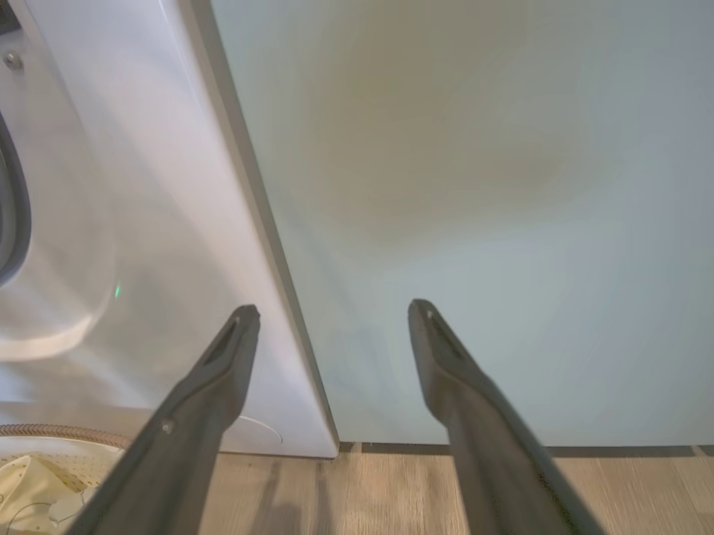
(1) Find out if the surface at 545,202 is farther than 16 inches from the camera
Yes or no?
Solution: No.
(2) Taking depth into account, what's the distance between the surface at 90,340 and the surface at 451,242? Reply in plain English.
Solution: Just about 11.1 inches.
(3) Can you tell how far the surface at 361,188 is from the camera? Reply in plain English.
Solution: Approximately 6.7 inches.
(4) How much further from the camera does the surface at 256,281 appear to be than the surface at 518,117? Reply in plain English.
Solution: Depth difference is 2.7 inches.
